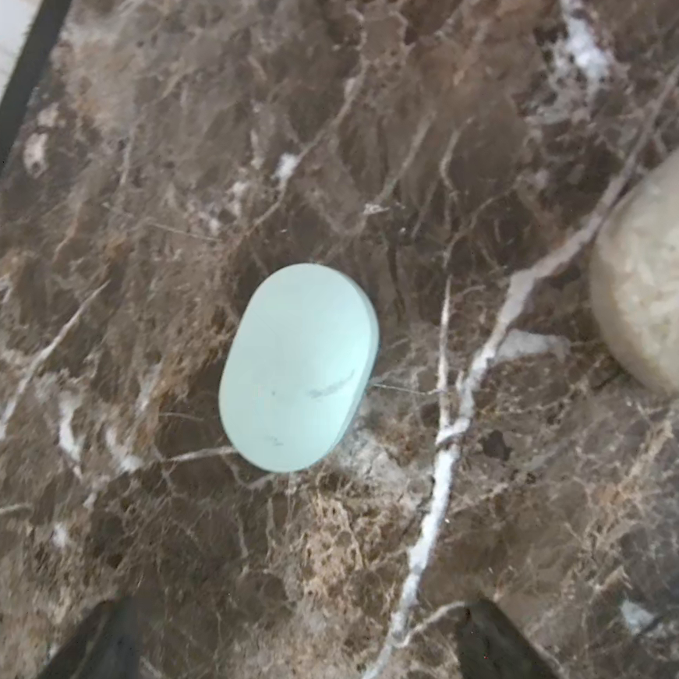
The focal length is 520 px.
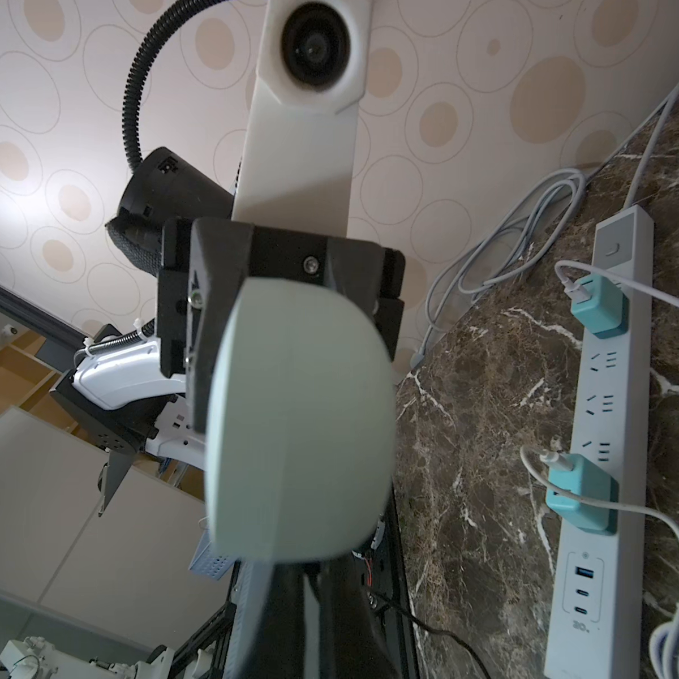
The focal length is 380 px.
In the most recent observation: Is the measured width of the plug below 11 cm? yep
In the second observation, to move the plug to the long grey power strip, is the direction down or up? down
